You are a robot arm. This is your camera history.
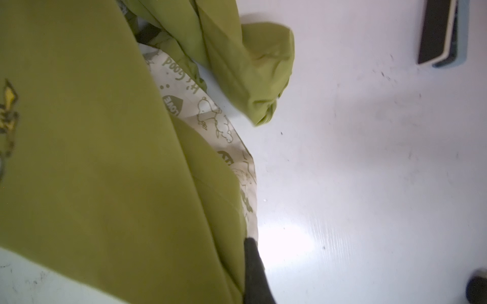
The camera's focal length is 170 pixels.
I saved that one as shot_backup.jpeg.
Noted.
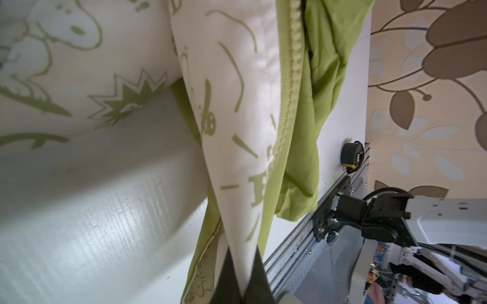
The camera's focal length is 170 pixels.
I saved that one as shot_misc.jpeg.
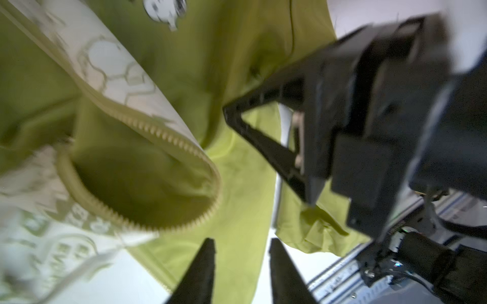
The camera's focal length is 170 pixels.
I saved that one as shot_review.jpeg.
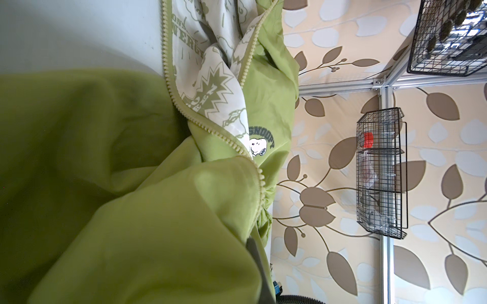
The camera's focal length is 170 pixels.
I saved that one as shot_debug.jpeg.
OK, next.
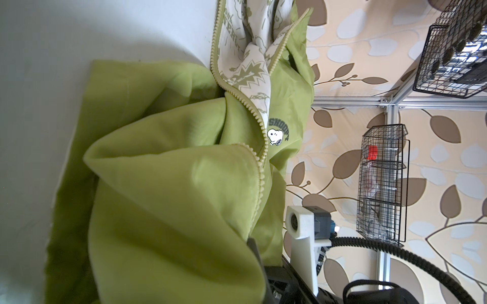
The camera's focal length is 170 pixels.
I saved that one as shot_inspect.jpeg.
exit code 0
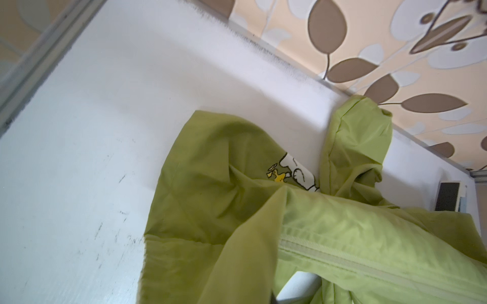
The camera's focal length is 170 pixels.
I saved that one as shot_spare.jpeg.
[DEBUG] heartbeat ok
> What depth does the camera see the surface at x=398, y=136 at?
Somewhere near 49.1 cm.
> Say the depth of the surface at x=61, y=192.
The depth is 22.6 cm.
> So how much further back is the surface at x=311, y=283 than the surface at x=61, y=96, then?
Close to 6.1 cm.
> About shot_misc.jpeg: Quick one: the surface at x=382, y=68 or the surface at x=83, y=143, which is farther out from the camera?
Probably the surface at x=382, y=68.
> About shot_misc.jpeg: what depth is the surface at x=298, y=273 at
That's 34.6 cm.
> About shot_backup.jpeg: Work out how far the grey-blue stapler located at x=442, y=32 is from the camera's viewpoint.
29.7 cm, roughly.
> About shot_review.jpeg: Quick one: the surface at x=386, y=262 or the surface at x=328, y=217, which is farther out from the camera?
Farther: the surface at x=386, y=262
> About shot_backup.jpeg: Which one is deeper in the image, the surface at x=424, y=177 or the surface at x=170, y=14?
That's the surface at x=424, y=177.
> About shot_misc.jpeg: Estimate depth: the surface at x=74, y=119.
Around 9.7 cm.
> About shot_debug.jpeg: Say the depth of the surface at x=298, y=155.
The surface at x=298, y=155 sits about 77.0 cm away.
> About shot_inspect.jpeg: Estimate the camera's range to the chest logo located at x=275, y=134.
The chest logo located at x=275, y=134 sits about 28.9 cm away.
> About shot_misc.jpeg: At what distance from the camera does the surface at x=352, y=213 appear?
The depth is 37.4 cm.
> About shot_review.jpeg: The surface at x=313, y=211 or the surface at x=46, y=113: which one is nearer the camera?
The surface at x=46, y=113, by the look of it.
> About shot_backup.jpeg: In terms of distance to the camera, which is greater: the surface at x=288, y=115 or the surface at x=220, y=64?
The surface at x=288, y=115, by depth.
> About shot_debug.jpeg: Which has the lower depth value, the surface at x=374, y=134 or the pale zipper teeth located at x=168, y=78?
The pale zipper teeth located at x=168, y=78 is the nearer one.
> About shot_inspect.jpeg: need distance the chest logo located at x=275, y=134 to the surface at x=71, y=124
24.7 cm
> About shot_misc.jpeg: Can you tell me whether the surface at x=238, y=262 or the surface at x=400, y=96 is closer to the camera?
It's the surface at x=238, y=262.
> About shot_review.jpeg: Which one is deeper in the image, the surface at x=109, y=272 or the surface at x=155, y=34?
I'd go with the surface at x=109, y=272.
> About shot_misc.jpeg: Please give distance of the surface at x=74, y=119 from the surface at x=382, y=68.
approx 70.6 cm
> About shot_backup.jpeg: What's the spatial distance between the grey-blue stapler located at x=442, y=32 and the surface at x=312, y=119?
Somewhere around 27.1 cm.
